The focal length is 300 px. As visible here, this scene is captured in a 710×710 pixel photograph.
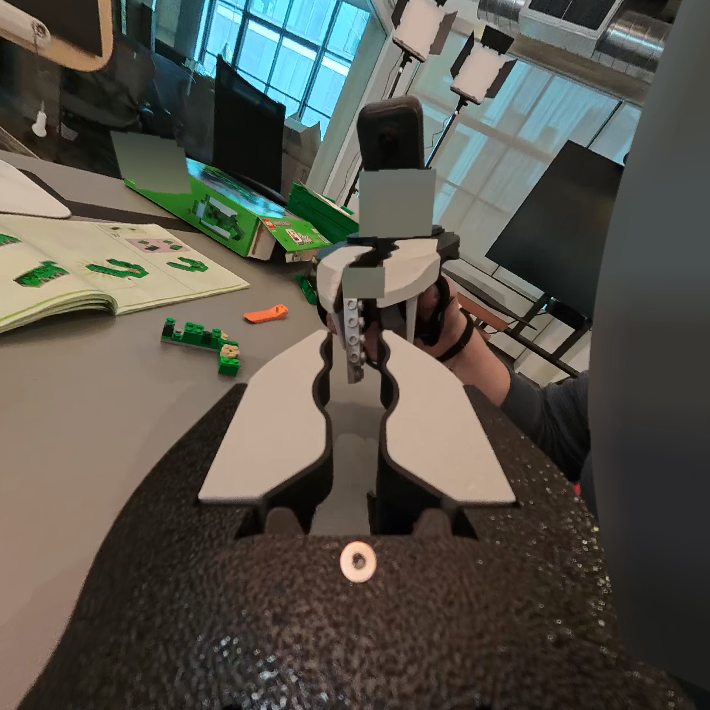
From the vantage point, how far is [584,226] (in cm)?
233.4

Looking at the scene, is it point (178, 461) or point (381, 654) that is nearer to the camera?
point (381, 654)

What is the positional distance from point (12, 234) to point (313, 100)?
5379 millimetres

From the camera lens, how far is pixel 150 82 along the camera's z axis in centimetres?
276.4

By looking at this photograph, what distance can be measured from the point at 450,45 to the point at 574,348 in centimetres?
381.5

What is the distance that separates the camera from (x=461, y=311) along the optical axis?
26.8 cm

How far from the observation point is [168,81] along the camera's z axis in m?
2.969

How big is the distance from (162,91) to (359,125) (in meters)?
4.077

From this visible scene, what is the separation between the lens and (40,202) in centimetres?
35.5

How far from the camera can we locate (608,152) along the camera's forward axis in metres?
3.208

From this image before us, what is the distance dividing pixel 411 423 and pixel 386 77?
4953 millimetres

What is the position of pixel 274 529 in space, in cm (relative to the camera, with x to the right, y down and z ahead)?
(-1.5, 3.3, 5.7)

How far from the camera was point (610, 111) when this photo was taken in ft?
10.246

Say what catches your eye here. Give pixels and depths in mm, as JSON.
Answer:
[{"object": "green box", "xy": [215, 207], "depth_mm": 506}, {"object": "open instruction booklet", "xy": [115, 265], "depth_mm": 326}, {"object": "partial green build", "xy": [199, 338], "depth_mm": 281}, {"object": "grey table", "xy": [77, 422], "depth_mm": 182}, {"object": "long grey studded plate", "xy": [352, 326], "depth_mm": 133}, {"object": "orange brick separator", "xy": [266, 313], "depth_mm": 399}]

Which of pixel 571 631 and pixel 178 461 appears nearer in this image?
pixel 571 631

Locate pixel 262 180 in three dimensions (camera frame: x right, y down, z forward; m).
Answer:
(-0.437, -0.822, 1.405)

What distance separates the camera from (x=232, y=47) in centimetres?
419.5

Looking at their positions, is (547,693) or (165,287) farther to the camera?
(165,287)
